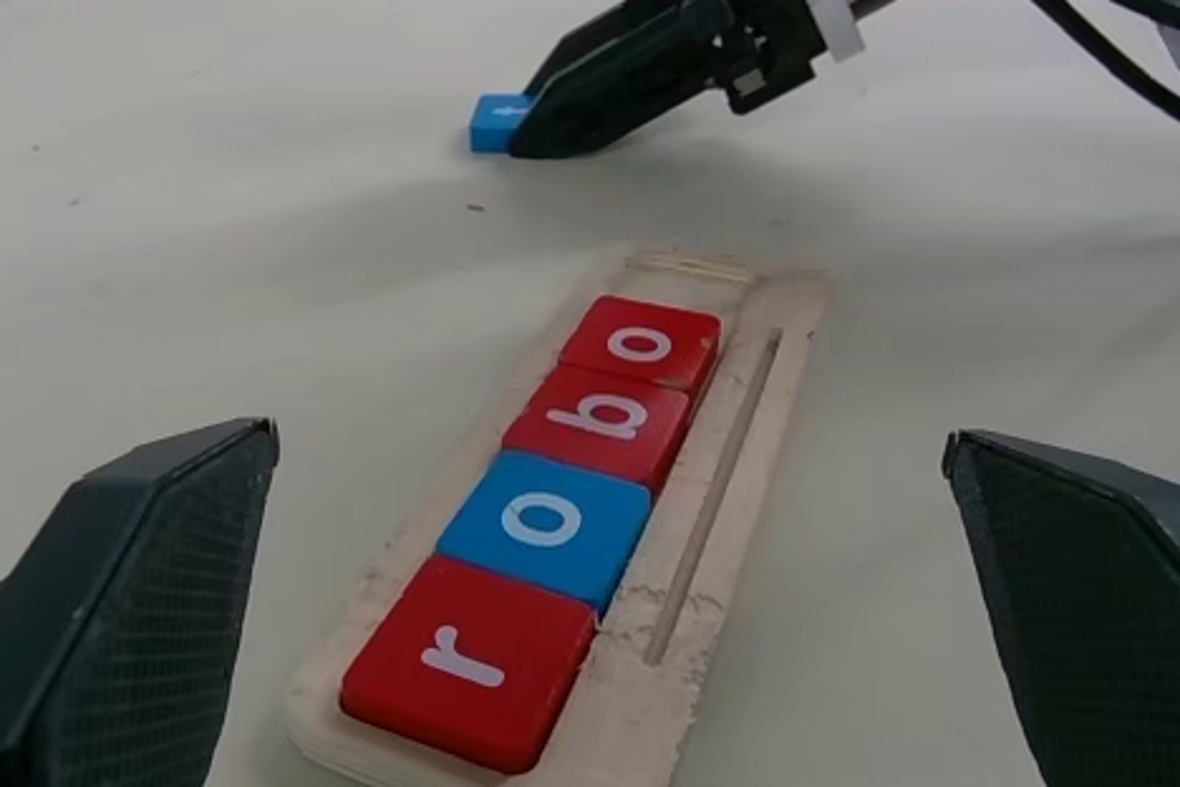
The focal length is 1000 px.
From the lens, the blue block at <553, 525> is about 6.6 in away.
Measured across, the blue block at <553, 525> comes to 1.2 in.
